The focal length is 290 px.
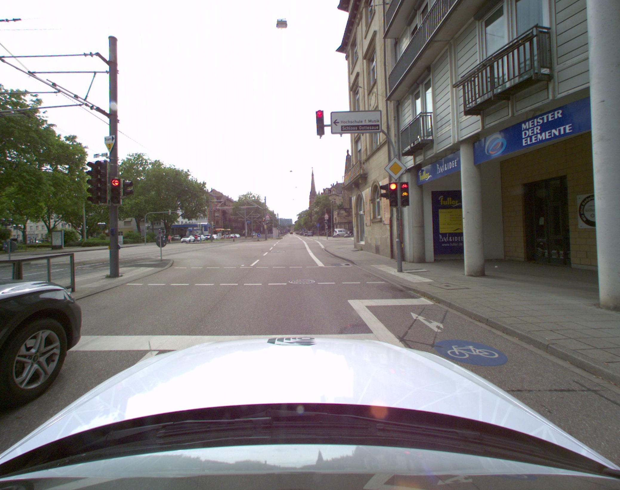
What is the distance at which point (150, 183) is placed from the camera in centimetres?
6721

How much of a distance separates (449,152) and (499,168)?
352 cm

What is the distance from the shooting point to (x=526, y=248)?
11.8 m

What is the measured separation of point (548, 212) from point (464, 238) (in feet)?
21.6

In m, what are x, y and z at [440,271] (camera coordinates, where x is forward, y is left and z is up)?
(9.97, -4.23, -0.84)

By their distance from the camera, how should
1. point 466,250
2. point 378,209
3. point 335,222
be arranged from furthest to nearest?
1. point 335,222
2. point 378,209
3. point 466,250

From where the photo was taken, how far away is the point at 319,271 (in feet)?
34.6

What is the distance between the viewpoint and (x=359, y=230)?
70.1 feet

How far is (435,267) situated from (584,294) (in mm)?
4831

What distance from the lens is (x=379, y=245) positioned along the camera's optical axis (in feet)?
52.6

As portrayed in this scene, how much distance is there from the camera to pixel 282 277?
9302 millimetres

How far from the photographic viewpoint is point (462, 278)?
27.7 feet

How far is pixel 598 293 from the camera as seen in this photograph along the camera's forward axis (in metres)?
5.34

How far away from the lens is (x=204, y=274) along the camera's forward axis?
9.94 m

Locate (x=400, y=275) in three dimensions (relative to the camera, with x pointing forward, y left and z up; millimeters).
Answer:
(9549, -2837, -929)

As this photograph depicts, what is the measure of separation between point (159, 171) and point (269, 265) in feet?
205

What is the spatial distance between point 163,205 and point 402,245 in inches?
2544

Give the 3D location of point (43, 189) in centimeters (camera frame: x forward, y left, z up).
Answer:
(2694, 2706, 550)

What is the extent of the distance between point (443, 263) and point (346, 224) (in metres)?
61.5

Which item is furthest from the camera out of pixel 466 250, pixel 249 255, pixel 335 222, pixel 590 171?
pixel 335 222

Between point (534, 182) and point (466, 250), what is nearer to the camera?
point (466, 250)

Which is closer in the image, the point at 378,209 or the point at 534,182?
the point at 534,182

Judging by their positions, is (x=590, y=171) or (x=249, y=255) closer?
(x=590, y=171)
